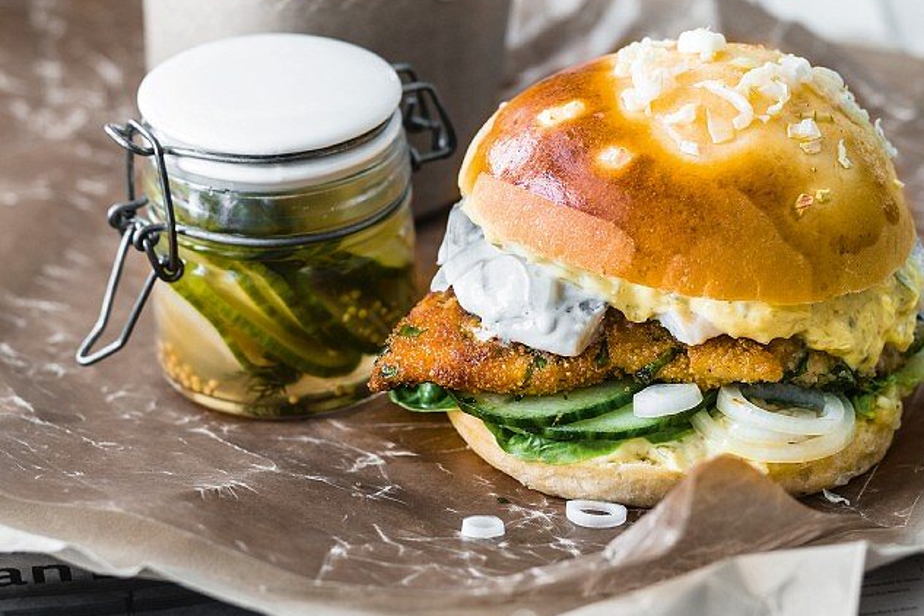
**Question:** Between the glass jar at x=275, y=216 and the golden fried fish patty at x=539, y=372, what's the distance? [cm] Roughly is fine.
**Answer:** 8

**Question:** How far is the white ceramic jar lid from where the picture was taken? [cm] Roughly is fine.
**Answer:** 68

**Question:** Say whether the golden fried fish patty is located less than 30 centimetres from the camera that shot this. (Y/N)
**Answer:** N.

**Question:** How far is the white ceramic jar lid at x=270, y=102 from point x=542, y=453? [cm] Roughly is fine.
**Answer:** 11

**Question:** From the camera, how far is the glass jar? [cm] Roughly is fine.
**Answer:** 68

**Question:** Now find how far point x=297, y=405 is from point x=587, y=365. [cm] Roughly is fine.
**Answer:** 8

**Question:** Give the depth of point x=542, y=453 relative to the camera. [cm] Roughly is fine.
**Answer:** 66

**Question:** How far away does point x=587, y=365 sit from the point where this was shot? [cm] Roughly is fine.
**Answer:** 65

